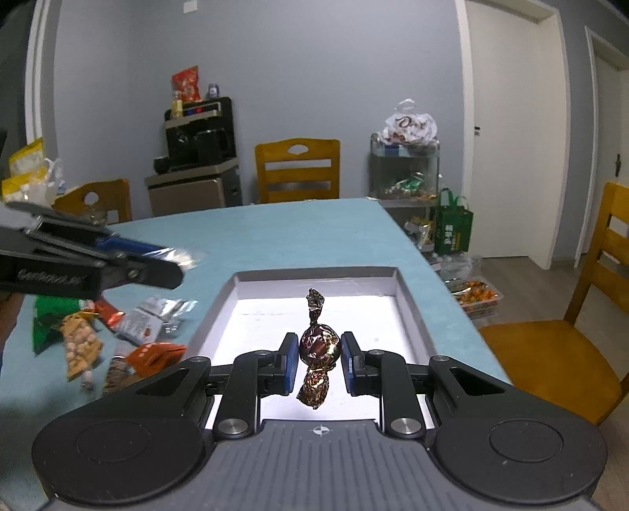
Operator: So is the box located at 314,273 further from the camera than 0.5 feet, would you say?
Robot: yep
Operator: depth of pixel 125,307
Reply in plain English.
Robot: Estimated at 1 foot.
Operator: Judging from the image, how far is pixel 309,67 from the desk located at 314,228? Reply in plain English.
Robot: About 4 feet.
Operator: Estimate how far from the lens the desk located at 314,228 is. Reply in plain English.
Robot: Roughly 2 feet from the viewpoint.
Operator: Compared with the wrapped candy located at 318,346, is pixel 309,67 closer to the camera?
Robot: nope
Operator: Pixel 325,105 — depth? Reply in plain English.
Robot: It's roughly 4 feet from the lens.
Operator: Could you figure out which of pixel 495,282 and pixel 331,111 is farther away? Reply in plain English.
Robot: Pixel 495,282 is the farther one.
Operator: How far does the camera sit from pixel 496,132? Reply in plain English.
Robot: I'd say 5 feet.
